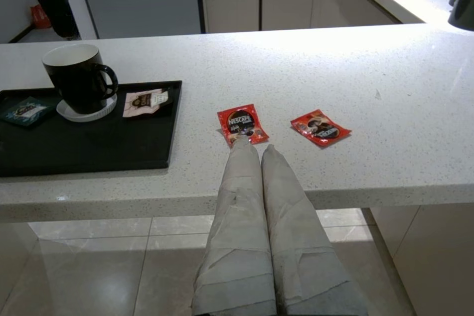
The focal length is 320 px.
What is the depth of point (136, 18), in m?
1.90
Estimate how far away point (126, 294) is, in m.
1.24
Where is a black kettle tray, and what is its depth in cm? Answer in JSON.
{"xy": [114, 143], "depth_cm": 50.8}
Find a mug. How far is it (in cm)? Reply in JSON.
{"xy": [77, 70], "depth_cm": 50.5}
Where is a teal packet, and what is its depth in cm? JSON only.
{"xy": [32, 108], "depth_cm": 58.0}
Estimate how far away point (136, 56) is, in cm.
76.6
